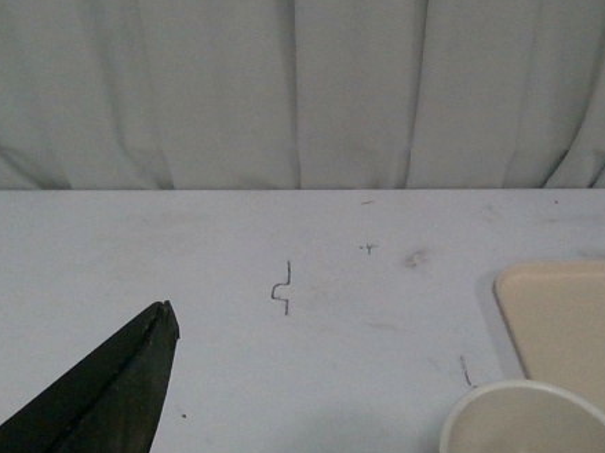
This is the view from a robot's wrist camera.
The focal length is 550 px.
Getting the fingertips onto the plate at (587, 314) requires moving 200 millimeters right, 249 millimeters down and 268 millimeters forward.
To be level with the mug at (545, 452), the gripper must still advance 119 millimeters.
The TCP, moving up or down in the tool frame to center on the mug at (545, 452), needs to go 218 millimeters down.
